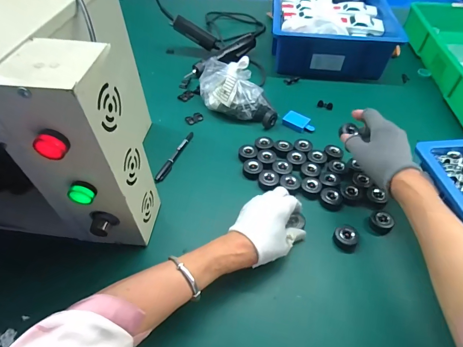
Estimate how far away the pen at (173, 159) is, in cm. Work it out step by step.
Edge pixels: (193, 132), (155, 183)
Real span across the view ≈ 12.3 cm
Span in pixels = sqrt((193 - 155)^2 + (183 - 132)^2) = 64 px
Focal length ≈ 290 px
Depth = focal length * real span / span in pixels = 290 * 12.3 / 64 = 55.7 cm
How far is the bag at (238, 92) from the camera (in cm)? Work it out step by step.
Edge pixels: (206, 62), (274, 124)
Real span across the view ≈ 20.3 cm
Span in pixels = sqrt((274 - 206)^2 + (124 - 62)^2) = 92 px
Depth = focal length * real span / span in pixels = 290 * 20.3 / 92 = 64.0 cm
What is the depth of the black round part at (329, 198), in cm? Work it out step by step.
Edge pixels: (319, 199), (342, 199)
Real span across the view ≈ 4.2 cm
Span in pixels = 342 - 319 = 23 px
Depth = focal length * real span / span in pixels = 290 * 4.2 / 23 = 53.0 cm
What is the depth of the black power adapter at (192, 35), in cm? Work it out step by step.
Edge pixels: (174, 20), (218, 48)
Real span across the view ≈ 14.0 cm
Span in pixels = sqrt((218 - 174)^2 + (48 - 20)^2) = 52 px
Depth = focal length * real span / span in pixels = 290 * 14.0 / 52 = 78.1 cm
